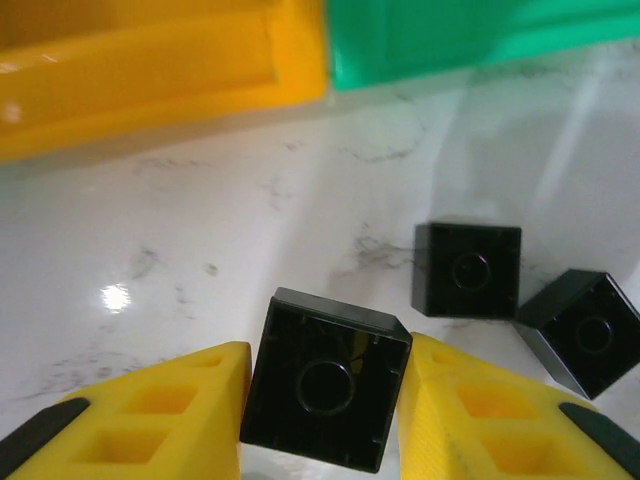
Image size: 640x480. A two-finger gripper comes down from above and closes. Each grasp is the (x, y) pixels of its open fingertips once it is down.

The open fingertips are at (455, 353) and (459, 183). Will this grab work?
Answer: Yes

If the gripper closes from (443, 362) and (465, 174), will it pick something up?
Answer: Yes

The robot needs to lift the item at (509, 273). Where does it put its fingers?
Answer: [[380, 266], [523, 269]]

